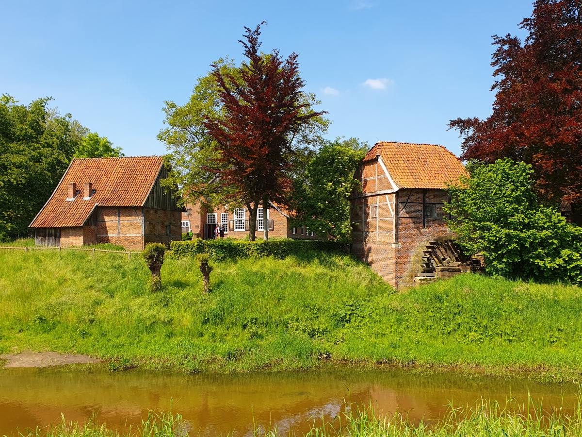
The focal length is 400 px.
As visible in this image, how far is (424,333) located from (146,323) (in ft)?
33.9

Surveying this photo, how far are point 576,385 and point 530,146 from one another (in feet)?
34.1

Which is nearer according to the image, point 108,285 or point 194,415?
point 194,415

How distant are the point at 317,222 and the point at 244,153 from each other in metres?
5.53

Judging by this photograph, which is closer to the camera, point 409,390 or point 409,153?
point 409,390

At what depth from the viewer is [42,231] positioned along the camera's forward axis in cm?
2497

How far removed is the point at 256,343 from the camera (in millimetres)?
14266

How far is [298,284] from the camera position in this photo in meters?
18.1

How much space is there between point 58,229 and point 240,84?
14180 mm

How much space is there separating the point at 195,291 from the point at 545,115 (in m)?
16.6

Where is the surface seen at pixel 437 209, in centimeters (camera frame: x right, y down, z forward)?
(760, -47, 2086)

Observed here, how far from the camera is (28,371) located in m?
12.7

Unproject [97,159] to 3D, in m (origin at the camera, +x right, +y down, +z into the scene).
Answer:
(-13.71, -4.22, 28.48)

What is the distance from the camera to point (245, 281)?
707 inches

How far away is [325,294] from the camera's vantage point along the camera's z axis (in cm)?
1747

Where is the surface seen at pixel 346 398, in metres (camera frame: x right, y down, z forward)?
(1.46, 4.78, 10.65)

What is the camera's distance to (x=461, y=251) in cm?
2039

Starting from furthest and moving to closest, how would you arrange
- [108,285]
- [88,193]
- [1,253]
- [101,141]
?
[101,141], [88,193], [1,253], [108,285]

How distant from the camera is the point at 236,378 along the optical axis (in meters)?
12.2

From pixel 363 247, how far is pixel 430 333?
8.26 metres

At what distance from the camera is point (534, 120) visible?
56.2 ft

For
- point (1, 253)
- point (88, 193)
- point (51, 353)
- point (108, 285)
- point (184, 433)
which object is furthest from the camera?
point (88, 193)

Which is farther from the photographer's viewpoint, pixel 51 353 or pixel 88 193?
pixel 88 193
